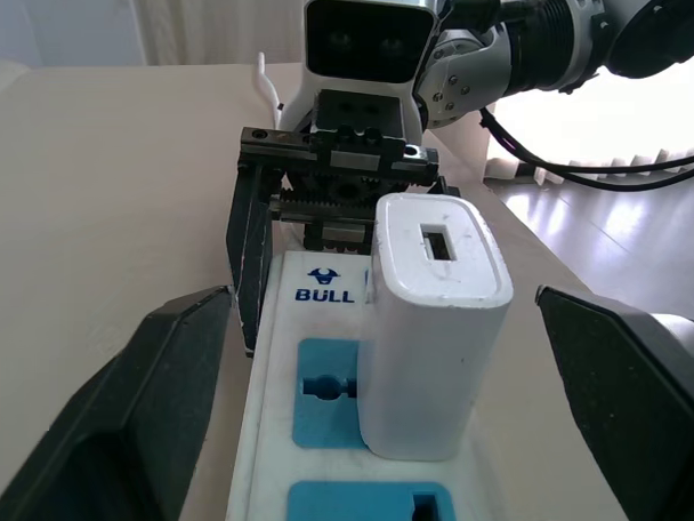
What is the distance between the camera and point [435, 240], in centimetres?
around 10.1 centimetres
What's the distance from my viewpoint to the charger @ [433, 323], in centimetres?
around 8.5 centimetres
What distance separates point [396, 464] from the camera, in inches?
around 4.2 inches
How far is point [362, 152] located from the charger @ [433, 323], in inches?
around 4.1 inches
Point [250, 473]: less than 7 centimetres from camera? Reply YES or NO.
NO
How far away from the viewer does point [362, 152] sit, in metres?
around 0.173 metres
